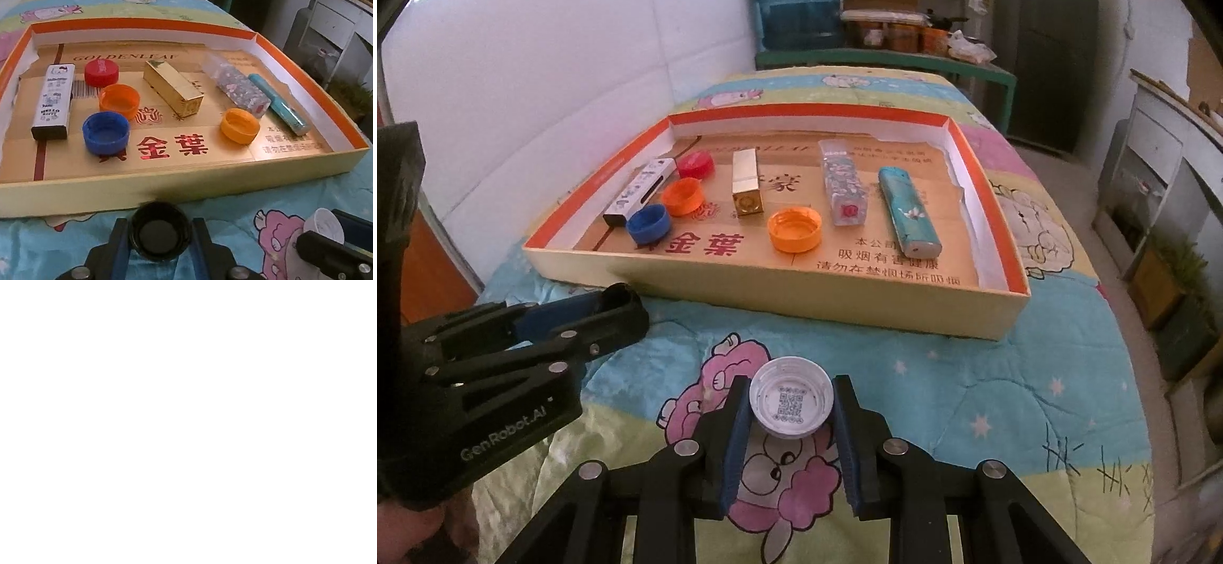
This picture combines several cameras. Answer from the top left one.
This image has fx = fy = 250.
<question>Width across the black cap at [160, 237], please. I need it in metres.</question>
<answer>0.031 meters</answer>
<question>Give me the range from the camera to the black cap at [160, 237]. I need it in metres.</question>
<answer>0.119 meters</answer>
